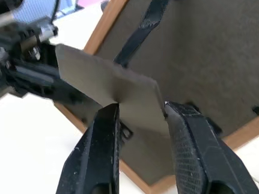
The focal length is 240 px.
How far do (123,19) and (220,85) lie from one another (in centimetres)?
7.1

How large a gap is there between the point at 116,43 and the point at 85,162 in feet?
0.355

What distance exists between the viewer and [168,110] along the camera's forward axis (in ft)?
0.295

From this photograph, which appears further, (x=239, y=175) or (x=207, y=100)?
(x=207, y=100)

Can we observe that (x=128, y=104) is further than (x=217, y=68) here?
No

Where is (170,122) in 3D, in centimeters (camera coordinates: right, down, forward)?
(1.5, 0.9, 8.7)

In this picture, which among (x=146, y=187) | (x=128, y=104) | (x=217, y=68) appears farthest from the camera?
(x=146, y=187)

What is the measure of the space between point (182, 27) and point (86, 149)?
9.8cm

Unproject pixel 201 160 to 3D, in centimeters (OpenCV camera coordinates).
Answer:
(1.9, 1.7, 6.3)

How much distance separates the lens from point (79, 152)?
0.224ft

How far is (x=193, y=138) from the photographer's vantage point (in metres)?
0.070

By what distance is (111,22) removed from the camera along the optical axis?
0.491 ft

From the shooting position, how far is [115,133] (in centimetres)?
7.3

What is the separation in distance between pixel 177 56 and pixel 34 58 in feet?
0.401

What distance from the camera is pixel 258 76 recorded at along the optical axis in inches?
5.09

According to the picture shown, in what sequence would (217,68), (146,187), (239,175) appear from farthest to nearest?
(146,187) → (217,68) → (239,175)

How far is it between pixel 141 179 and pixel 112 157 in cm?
15.8

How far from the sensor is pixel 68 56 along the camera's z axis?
9.6cm

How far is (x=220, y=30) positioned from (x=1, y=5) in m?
0.147

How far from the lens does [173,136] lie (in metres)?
0.086

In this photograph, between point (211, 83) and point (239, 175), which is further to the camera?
point (211, 83)

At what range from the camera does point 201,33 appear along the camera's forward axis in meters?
0.133

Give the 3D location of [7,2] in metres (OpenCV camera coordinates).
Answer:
(-0.088, -0.068, 0.164)
